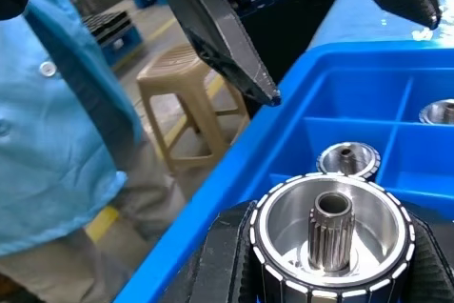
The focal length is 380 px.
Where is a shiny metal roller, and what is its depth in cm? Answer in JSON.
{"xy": [333, 237], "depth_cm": 7.7}
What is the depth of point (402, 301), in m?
0.083
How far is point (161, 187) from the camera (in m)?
0.875
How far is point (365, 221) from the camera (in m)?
0.088
